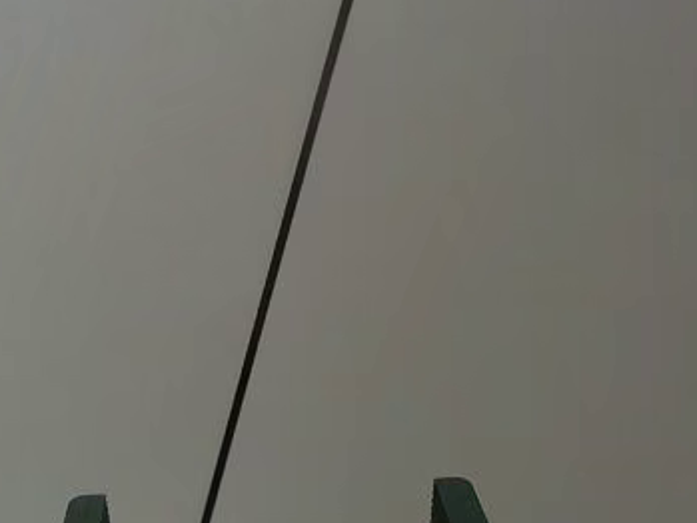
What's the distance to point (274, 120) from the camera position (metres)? ~0.305 metres
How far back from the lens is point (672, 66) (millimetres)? ~309 millimetres
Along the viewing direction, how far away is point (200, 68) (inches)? ~11.8 inches
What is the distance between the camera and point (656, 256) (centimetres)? ~32.3 centimetres
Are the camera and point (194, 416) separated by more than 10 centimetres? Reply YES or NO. YES
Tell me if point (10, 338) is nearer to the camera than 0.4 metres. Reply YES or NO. YES
